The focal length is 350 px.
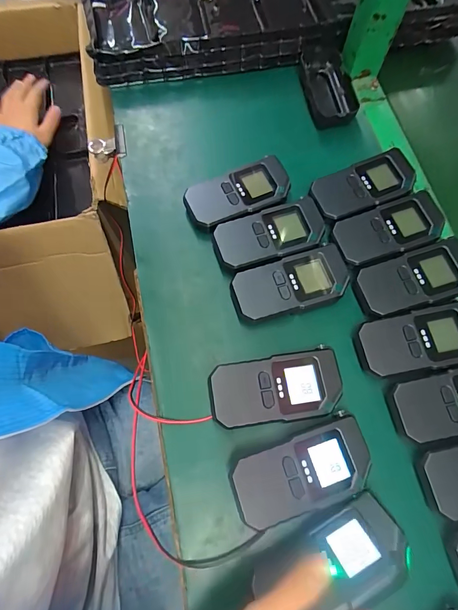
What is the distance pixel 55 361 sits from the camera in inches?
17.11

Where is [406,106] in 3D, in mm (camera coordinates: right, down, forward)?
(266, -298, 523)

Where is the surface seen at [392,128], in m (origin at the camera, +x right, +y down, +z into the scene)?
(0.229, -0.247, 0.488)

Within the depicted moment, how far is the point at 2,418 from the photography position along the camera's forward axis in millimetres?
283

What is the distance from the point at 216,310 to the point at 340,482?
0.611 ft

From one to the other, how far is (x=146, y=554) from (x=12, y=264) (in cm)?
38.8

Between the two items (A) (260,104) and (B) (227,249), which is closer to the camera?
(B) (227,249)

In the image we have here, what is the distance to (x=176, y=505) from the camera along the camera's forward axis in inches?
11.49

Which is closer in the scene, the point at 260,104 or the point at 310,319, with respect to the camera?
the point at 310,319

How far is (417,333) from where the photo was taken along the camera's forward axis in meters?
0.326

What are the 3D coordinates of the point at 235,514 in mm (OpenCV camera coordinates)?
(5, 176, 292)

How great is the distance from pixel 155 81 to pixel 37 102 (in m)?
0.259

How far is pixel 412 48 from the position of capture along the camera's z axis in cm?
48.4

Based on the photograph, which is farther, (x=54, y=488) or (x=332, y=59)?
(x=332, y=59)

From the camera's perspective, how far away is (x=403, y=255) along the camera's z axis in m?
0.351

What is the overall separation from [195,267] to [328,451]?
217mm

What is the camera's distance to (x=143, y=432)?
45.4 cm

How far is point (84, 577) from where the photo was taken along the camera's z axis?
1.140 ft

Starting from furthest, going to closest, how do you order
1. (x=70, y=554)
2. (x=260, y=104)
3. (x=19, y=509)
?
1. (x=260, y=104)
2. (x=70, y=554)
3. (x=19, y=509)

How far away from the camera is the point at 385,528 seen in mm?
257

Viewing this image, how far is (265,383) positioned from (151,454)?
235mm

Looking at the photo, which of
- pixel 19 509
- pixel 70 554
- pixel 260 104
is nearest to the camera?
pixel 19 509

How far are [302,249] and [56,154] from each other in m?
0.431
